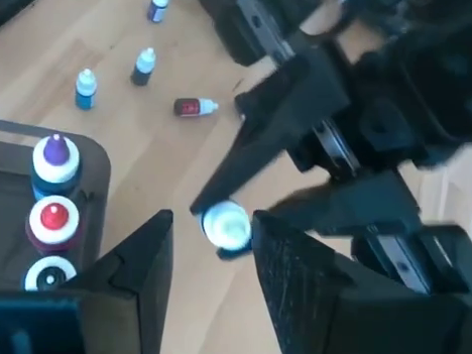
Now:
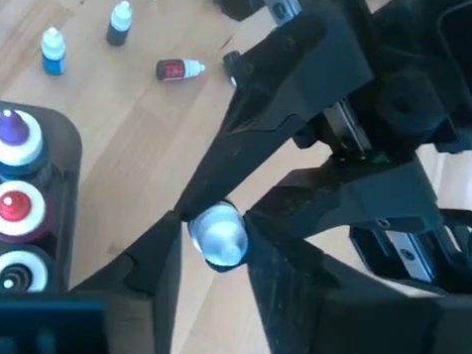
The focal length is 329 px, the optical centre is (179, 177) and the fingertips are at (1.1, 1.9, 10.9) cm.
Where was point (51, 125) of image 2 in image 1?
[85, 150]
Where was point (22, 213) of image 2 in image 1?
[61, 223]
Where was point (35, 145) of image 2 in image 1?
[73, 166]
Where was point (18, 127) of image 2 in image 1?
[63, 149]
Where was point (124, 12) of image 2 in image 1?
[148, 57]
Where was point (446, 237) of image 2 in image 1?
[435, 248]
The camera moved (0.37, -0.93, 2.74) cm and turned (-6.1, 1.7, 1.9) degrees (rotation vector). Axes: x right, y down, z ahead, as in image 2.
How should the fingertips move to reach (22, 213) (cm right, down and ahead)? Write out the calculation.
Match in image 1: (61, 223)
Lens distortion: small
With the camera's turn undone = (61, 223) rotated by (6.1, -1.7, -1.9) degrees = (52, 192)
Shift in x = 52 − 22 = 30 px
Pixels from centre = 52 − 179 = -127 px
Depth = (focal length × move right − pixels from centre × move ahead) ÷ shift = (329 × 0.37 − (-127) × 2.74) ÷ 30 = (121.73 − (-347.98)) ÷ 30 = 469.71 ÷ 30 = 15.7 cm
Right of the camera = (x − centre x) × depth ÷ focal length = (22 − 179) × 15.7 ÷ 329 = -7.5 cm
Down from the camera = (y − centre y) × depth ÷ focal length = (213 − 177) × 15.7 ÷ 329 = 1.7 cm
From the fingertips = (right, down, depth) − fingertips = (-7.5, 1.7, 15.7) − (1.1, 1.9, 10.9) = (-8.6, -0.2, 4.8) cm
Between the fingers? no
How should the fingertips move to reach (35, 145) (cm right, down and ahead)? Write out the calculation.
Match in image 1: (73, 166)
Lens distortion: small
With the camera's turn undone = (73, 166) rotated by (6.1, -1.7, -1.9) degrees = (60, 134)
Shift in x = 60 − 35 = 25 px
Pixels from centre = 60 − 179 = -119 px
Depth = (focal length × move right − pixels from centre × move ahead) ÷ shift = (329 × 0.37 − (-119) × 2.74) ÷ 25 = (121.73 − (-326.06)) ÷ 25 = 447.79 ÷ 25 = 17.9 cm
Right of the camera = (x − centre x) × depth ÷ focal length = (35 − 179) × 17.9 ÷ 329 = -7.8 cm
Down from the camera = (y − centre y) × depth ÷ focal length = (145 − 177) × 17.9 ÷ 329 = -1.7 cm
From the fingertips = (right, down, depth) − fingertips = (-7.8, -1.7, 17.9) − (1.1, 1.9, 10.9) = (-8.9, -3.6, 7.0) cm
Between the fingers? no
